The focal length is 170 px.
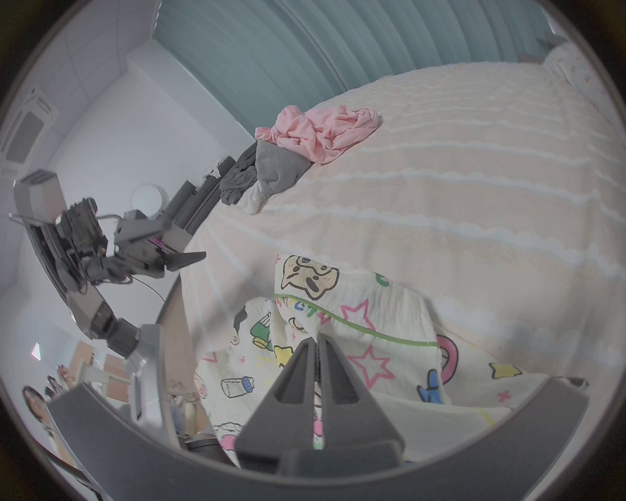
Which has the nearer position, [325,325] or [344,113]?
[325,325]

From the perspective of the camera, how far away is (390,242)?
16.9 centimetres

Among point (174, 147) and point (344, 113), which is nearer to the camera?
point (344, 113)

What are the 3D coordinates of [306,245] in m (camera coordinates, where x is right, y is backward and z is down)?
(-0.009, -0.245, -0.008)

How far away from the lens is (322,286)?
0.11 meters

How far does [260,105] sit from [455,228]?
90.06 inches

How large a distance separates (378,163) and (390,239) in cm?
15.6

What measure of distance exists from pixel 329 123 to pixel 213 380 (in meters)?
0.51

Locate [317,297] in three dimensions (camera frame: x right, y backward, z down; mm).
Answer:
(3, -106, 30)

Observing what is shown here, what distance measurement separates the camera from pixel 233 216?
556mm

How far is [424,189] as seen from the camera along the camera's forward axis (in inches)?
6.80

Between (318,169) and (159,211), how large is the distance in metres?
2.58

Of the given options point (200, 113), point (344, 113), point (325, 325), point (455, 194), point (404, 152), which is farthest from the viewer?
point (200, 113)

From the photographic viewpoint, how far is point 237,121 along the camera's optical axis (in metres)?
1.90

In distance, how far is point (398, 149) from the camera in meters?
0.24

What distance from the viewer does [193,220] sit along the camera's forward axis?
1.91 meters

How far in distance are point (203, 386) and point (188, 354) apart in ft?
5.69

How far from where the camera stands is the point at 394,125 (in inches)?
11.35

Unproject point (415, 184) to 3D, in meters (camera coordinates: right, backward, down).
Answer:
(0.130, -0.184, -0.083)

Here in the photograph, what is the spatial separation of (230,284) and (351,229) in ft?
0.86

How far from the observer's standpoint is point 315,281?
4.49 inches

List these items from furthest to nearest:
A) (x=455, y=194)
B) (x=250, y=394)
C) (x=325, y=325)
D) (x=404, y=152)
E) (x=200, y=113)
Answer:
(x=200, y=113) > (x=404, y=152) > (x=455, y=194) > (x=250, y=394) > (x=325, y=325)

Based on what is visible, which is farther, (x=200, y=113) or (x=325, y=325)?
(x=200, y=113)
